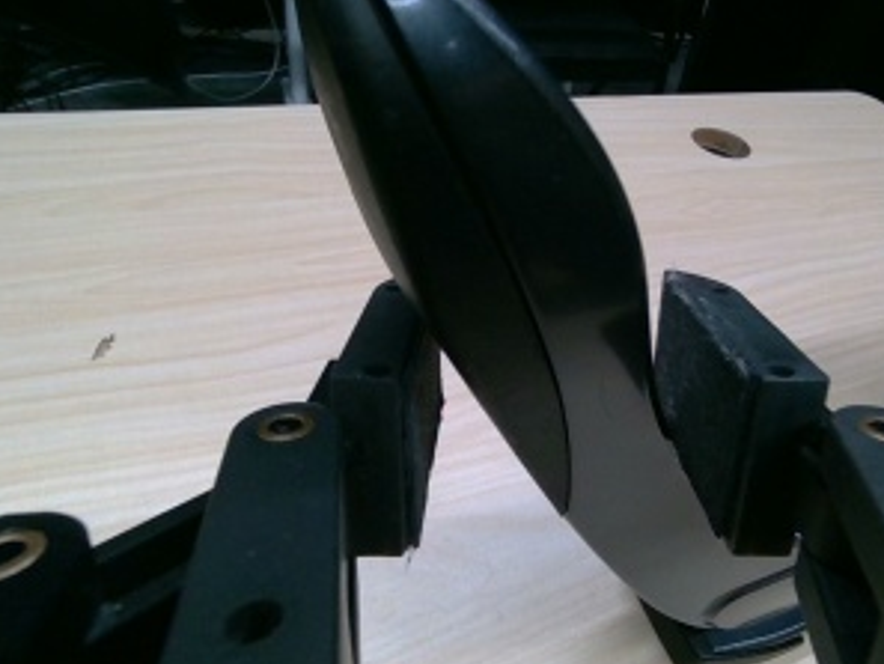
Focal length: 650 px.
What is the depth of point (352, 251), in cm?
35.8
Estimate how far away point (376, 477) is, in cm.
8.0
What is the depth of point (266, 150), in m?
0.416
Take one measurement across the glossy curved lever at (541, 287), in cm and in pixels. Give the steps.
Real span ≈ 2.8 cm
Edge pixels: (438, 339), (637, 239)
Apparent span = √((637 - 438)² + (339 - 239)²) = 223 px
